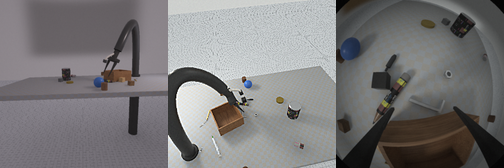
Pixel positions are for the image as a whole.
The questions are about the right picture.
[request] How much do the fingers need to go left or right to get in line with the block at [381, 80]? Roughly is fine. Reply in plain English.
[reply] The sideways correction needed to align the end effector with the block at [381, 80] is 8 cm left.
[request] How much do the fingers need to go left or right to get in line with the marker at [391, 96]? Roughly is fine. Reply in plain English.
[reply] The sideways correction needed to align the end effector with the marker at [391, 96] is 6 cm left.
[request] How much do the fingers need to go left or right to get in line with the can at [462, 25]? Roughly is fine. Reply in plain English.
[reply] The sideways correction needed to align the end effector with the can at [462, 25] is 16 cm right.
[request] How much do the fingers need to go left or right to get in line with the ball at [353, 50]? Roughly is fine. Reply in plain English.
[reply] The sideways correction needed to align the end effector with the ball at [353, 50] is 17 cm left.
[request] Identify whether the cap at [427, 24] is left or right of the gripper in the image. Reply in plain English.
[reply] The cap at [427, 24] lies to the gripper's right.
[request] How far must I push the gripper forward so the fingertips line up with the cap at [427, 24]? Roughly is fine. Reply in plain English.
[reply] Along where the gripper points, the separation between its tips and the cap at [427, 24] is 15 cm.
